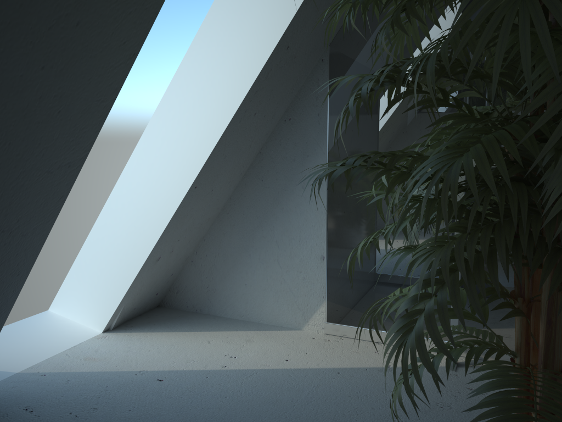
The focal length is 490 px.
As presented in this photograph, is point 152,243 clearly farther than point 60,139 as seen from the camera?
Yes

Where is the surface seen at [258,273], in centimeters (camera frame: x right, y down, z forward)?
(-12, 32, 250)

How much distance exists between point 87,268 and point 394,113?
1633mm

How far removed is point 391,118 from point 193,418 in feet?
4.70

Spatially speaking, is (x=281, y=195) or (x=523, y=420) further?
(x=281, y=195)

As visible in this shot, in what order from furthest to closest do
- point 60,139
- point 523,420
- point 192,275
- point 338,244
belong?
point 192,275
point 338,244
point 60,139
point 523,420

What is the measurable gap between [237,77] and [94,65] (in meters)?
0.79

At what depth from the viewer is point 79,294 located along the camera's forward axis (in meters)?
2.44

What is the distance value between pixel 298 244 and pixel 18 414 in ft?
4.37

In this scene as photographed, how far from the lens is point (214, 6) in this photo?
1926 mm

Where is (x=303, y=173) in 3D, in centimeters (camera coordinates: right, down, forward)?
(11, -18, 233)

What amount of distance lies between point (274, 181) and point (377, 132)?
560 millimetres

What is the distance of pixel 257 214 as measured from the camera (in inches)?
96.9

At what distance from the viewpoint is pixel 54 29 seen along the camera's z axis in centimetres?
105

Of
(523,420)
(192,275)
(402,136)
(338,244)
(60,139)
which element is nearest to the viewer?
(523,420)

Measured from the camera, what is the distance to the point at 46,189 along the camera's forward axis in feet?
4.52

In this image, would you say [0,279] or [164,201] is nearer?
[0,279]

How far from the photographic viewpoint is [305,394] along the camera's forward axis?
1814 millimetres

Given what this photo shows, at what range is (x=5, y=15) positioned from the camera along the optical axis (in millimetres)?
944

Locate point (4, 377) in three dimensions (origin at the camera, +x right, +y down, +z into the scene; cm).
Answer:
(-111, 67, 195)

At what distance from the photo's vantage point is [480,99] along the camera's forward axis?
1.97 meters

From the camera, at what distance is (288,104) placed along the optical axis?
2.31 m

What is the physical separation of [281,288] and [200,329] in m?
0.46
